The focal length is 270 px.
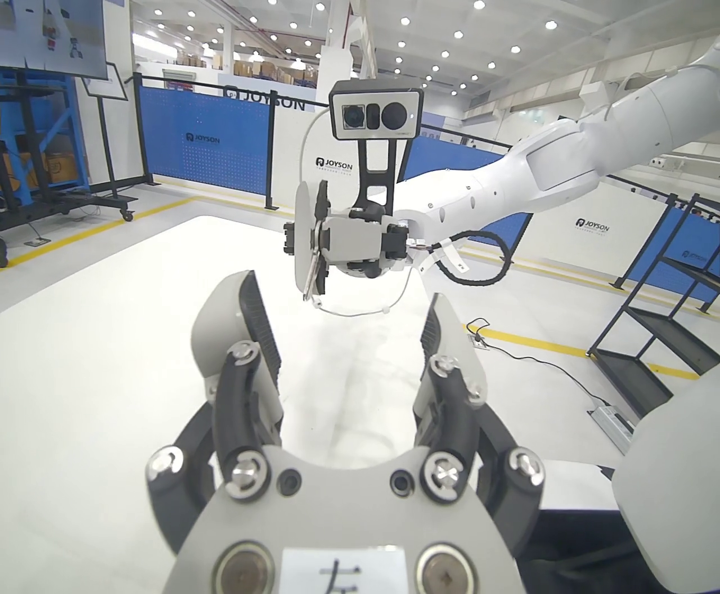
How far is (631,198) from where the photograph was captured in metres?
2.67

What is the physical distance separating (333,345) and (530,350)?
1.85m

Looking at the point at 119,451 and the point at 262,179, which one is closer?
the point at 119,451

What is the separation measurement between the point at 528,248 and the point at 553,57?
12.089 ft

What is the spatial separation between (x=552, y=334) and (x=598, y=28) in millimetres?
4389

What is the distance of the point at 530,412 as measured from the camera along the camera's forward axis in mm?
1300

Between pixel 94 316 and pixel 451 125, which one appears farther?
pixel 451 125

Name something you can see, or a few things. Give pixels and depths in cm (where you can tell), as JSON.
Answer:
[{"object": "white table", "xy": [111, 337], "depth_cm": 30.0}, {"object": "thin silvery key", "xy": [311, 277]}]

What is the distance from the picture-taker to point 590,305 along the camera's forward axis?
2573mm

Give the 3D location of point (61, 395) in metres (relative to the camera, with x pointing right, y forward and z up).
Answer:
(-0.270, 0.230, -0.091)

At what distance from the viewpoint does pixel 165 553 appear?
16.4 centimetres

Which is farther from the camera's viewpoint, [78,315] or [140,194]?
[140,194]

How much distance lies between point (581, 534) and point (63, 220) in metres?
3.30

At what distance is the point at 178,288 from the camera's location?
40.6cm

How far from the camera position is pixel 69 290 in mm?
343

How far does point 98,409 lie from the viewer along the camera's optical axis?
0.23 m

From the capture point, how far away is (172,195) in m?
2.89

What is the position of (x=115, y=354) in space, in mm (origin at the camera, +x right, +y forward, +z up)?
(-258, 282, -63)
